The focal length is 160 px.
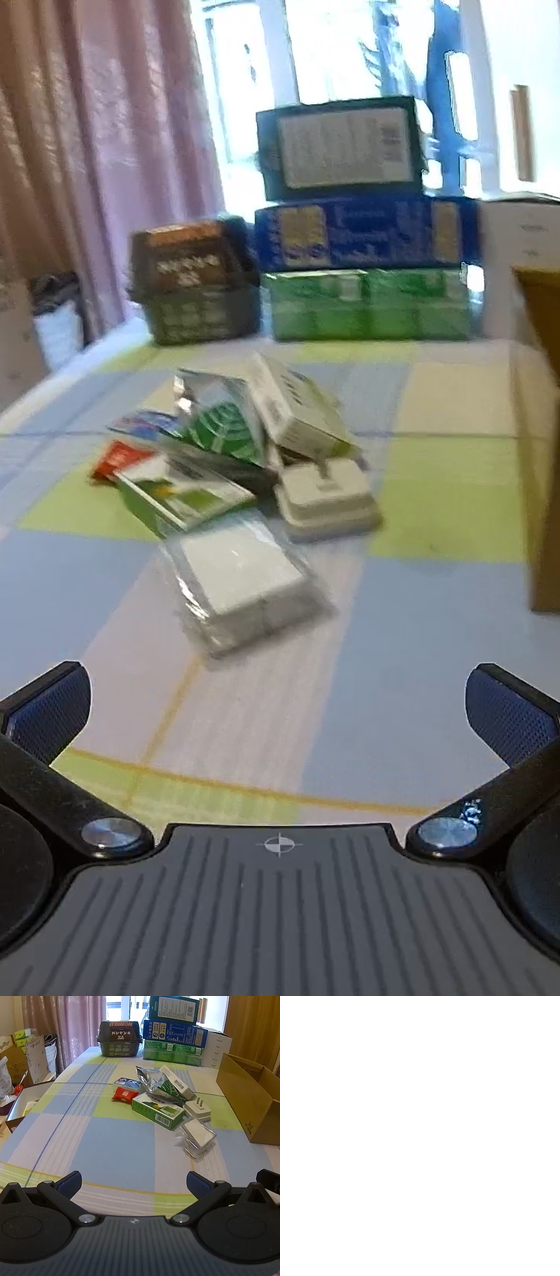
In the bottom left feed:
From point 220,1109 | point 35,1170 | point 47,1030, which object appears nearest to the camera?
point 35,1170

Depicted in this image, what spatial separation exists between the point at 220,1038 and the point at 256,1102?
1.479 feet

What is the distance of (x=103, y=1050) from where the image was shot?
2.111 feet

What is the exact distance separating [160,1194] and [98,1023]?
168.5cm

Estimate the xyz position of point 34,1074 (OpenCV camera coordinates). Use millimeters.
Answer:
(-813, -474, 994)

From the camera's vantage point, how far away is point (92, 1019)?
1260 mm

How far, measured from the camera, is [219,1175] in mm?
271

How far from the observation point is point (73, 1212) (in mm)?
63

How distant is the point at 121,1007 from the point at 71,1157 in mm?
1797

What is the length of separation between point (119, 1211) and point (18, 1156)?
0.237m

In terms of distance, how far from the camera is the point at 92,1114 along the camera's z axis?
14.74 inches

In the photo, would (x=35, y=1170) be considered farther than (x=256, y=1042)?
No

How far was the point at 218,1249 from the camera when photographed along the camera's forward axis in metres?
0.040

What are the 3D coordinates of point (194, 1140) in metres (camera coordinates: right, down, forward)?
(0.101, 0.008, 0.287)

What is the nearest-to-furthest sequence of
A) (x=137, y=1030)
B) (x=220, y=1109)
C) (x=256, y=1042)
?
(x=220, y=1109) < (x=137, y=1030) < (x=256, y=1042)

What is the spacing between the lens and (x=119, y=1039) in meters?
0.597

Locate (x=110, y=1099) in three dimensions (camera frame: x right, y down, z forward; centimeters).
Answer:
(-8.2, -10.0, 42.7)

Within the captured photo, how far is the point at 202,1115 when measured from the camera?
1.217 ft

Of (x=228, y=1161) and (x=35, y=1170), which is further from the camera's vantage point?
(x=228, y=1161)

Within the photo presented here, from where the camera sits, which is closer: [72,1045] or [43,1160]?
[43,1160]

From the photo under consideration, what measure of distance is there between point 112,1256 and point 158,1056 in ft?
2.379

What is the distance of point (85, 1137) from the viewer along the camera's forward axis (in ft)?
1.046
